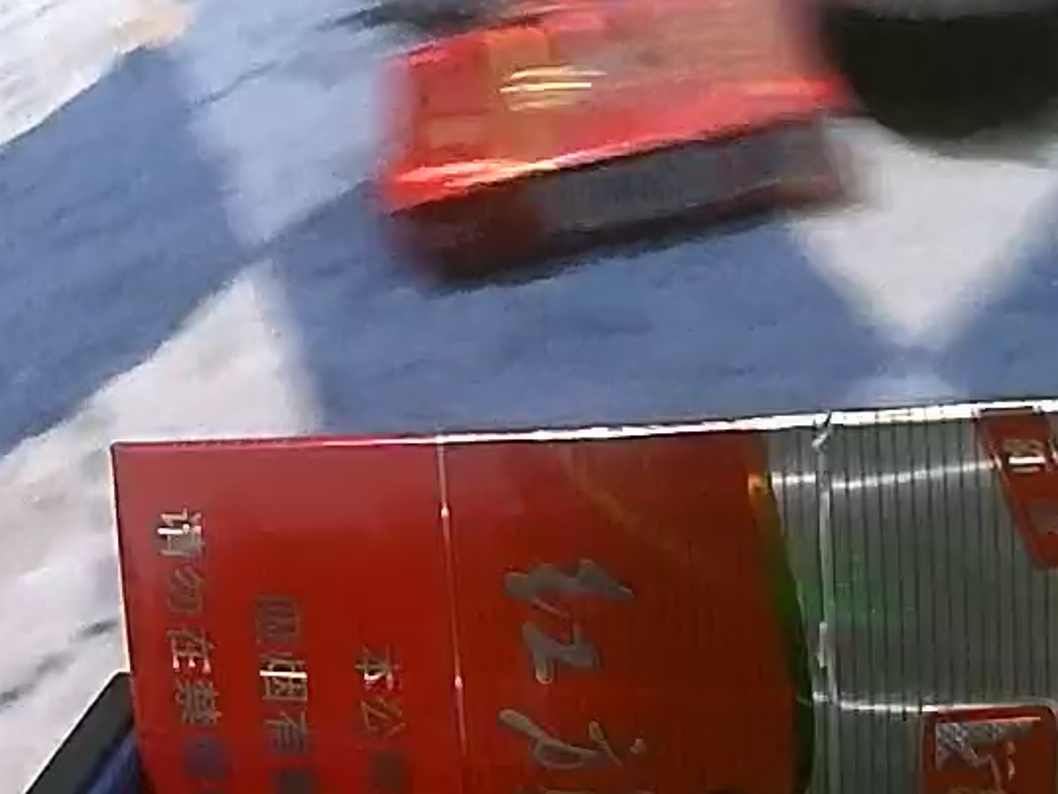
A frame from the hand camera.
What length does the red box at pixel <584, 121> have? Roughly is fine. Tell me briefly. Around 92 millimetres long.
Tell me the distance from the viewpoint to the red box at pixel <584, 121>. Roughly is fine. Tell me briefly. Around 252 millimetres.
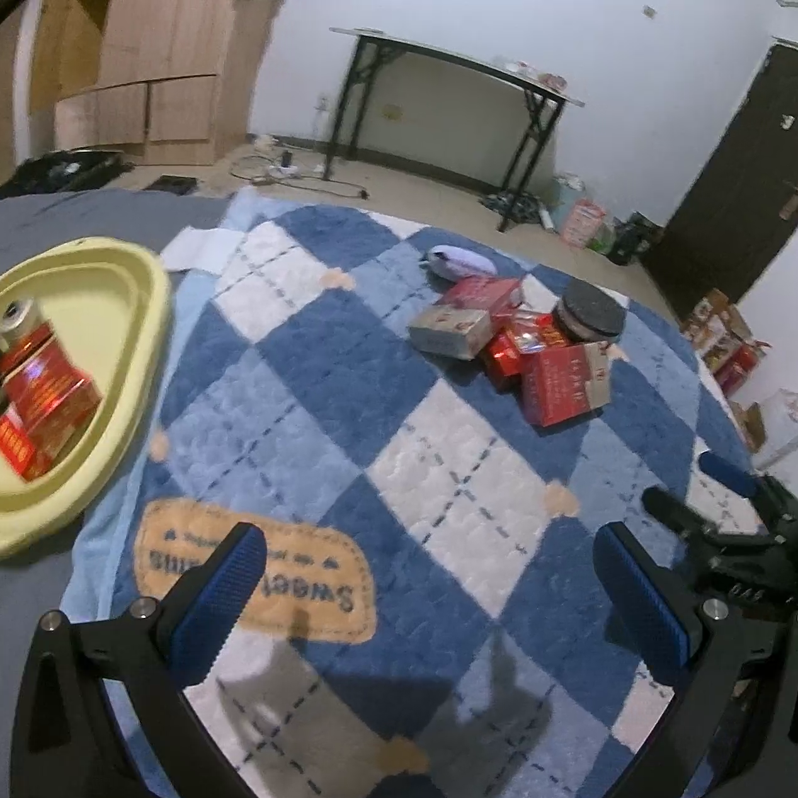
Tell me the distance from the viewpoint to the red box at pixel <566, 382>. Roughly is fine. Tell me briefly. Around 288 millimetres.
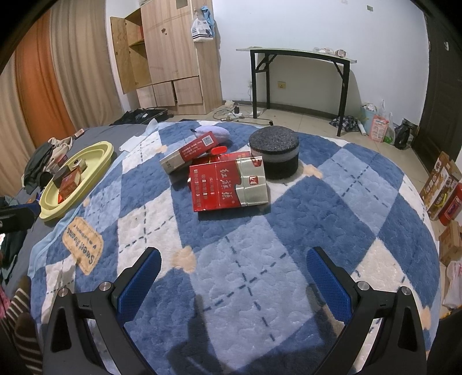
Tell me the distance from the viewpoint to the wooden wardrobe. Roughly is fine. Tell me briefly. Around 1663 millimetres.
